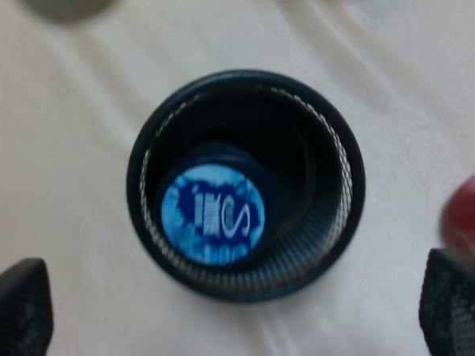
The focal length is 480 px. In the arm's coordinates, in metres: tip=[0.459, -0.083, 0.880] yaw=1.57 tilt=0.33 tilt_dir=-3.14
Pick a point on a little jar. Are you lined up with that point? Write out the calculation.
Little jar: at (211, 213)
Spot straight below the gripper: (230, 237)
Gap right in the image ≈ -0.007 m
Gap up in the image ≈ 0.009 m
Image right, in the arm's axes = (cos(yaw), sin(yaw)) = (cos(1.57), sin(1.57)) = (0.001, 1.000)
Image up, in the arm's axes = (-sin(yaw), cos(yaw)) = (-1.000, 0.001)
Move = gap right × image right + gap up × image up = -0.007 × (0.001, 1.000) + 0.009 × (-1.000, 0.001) = (-0.009, -0.007) m
New position = tip + move = (0.459, -0.083) + (-0.009, -0.007) = (0.450, -0.090) m
Length of the move = √((-0.009)² + (-0.007)²) = 0.011 m
Lined up (within 0.02 m)? 0.011 < 0.02, so yes
